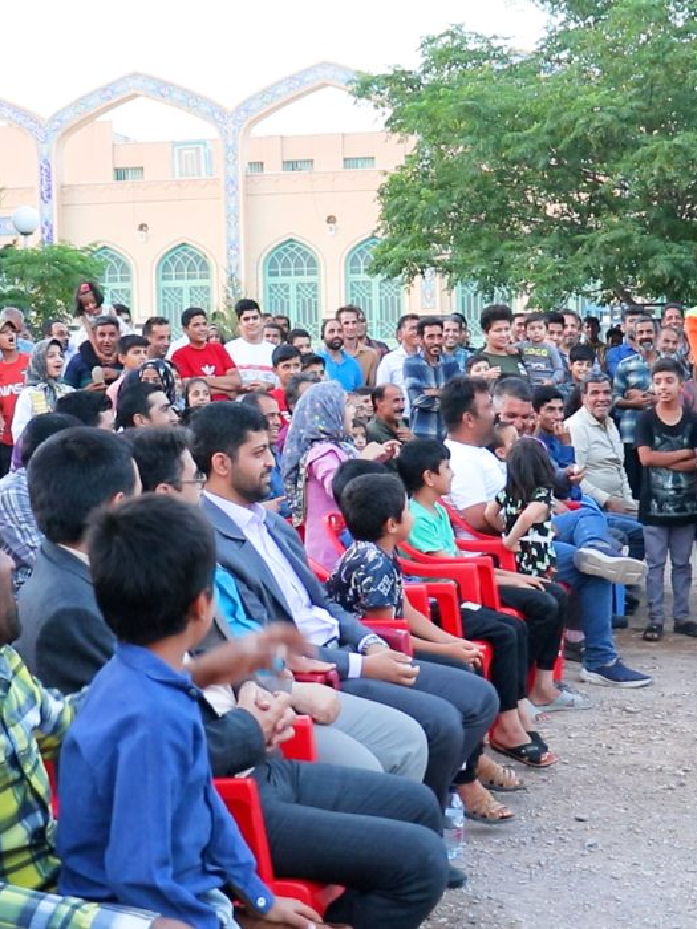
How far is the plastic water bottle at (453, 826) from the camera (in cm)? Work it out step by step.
Edges: (454, 791), (454, 861)
True size ≈ 20.6 cm
Size in the image = 861 − 791 = 70 px
Focal length ≈ 1350 px
Depth = focal length × true size ÷ size in the image = 1350 × 20.6 ÷ 70 = 397.3 cm
